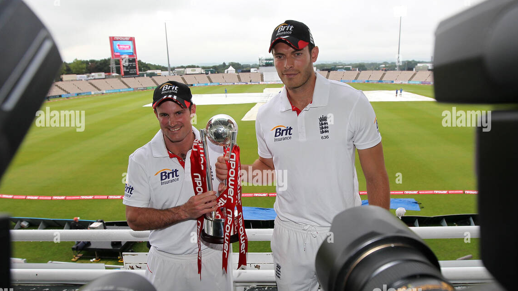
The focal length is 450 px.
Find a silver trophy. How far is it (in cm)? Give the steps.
Location: (221, 138)
Opposite edges: (214, 242), (220, 114)
Size in the image = sqrt((220 - 214)^2 + (242 - 114)^2) = 128 px
Physical size ≈ 52.3 cm
Depth = focal length * physical size / size in the image = 450 * 52.3 / 128 = 183.9 cm
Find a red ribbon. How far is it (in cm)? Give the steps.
Location: (199, 186)
Opposite edges: (197, 139), (199, 277)
Size in the image = sqrt((199 - 197)^2 + (277 - 139)^2) = 138 px
Physical size ≈ 57.8 cm
Depth = focal length * physical size / size in the image = 450 * 57.8 / 138 = 188.5 cm
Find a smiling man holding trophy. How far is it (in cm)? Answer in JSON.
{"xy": [182, 218], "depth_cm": 187.7}
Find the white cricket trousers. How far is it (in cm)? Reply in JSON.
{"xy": [305, 279], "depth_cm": 186.6}
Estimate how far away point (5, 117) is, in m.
0.678
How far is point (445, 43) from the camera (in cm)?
74.5
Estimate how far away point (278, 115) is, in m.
1.937
